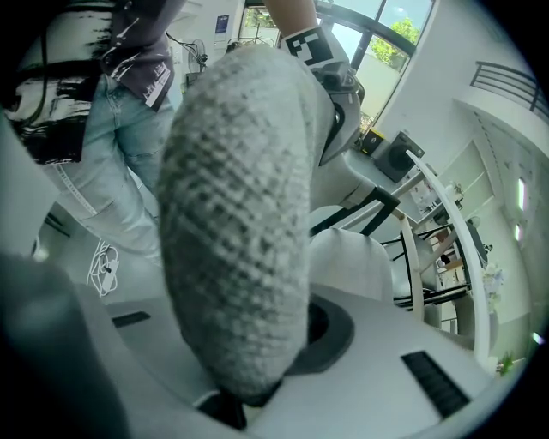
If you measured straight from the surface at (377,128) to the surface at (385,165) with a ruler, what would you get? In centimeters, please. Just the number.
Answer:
101.1
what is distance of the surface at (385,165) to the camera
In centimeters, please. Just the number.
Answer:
205.6
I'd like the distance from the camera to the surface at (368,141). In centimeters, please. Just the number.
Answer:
220.6
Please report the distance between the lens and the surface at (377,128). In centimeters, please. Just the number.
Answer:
216.2
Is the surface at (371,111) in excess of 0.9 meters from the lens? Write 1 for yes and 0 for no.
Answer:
1
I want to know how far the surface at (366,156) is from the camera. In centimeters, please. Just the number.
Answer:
236.6
